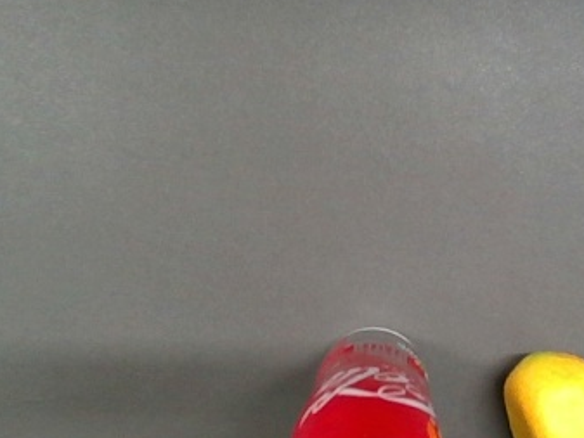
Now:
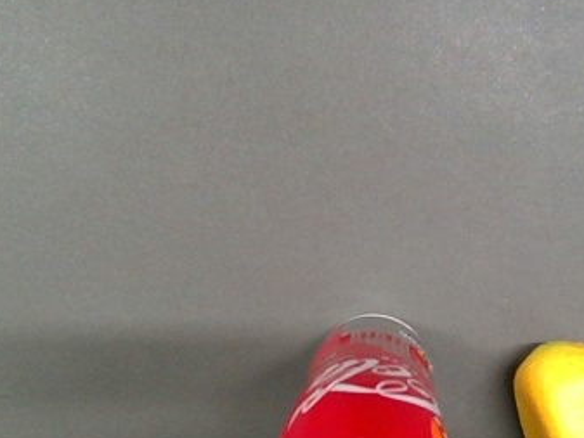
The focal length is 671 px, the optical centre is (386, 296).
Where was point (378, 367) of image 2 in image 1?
[379, 374]
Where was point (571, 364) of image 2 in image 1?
[555, 372]
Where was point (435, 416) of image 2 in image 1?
[431, 417]
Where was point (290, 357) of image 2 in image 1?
[297, 366]
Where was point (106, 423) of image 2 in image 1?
[127, 427]
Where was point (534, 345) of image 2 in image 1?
[522, 355]
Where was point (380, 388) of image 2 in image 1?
[381, 392]
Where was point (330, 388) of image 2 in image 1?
[336, 392]
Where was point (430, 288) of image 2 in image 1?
[427, 303]
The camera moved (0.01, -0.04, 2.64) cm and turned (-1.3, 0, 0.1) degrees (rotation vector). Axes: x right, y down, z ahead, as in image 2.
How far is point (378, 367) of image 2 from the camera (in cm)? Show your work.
Match in image 1: (379, 374)
Lens distortion: small
With the camera's turn undone = (379, 374) rotated by (1.3, 0, -0.1) degrees = (379, 359)
Disparity in y = 359 - 367 = -8 px, too small to triangulate
Depth: about 21.3 cm
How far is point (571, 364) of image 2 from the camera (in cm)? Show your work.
Match in image 1: (555, 372)
Lens distortion: small
With the camera's turn undone = (555, 372) rotated by (1.3, 0, -0.1) degrees = (555, 356)
Disparity in x = 555 - 571 = -16 px
Pixels from centre = 555 - 386 = 169 px
Depth = (focal length * move right - pixels from centre * move ahead) / disparity = (671 * 0.01 - 169 * 2.64) / (-16) = (6.71 - 446.16) / (-16) = -439.45 / (-16) = 27.5 cm
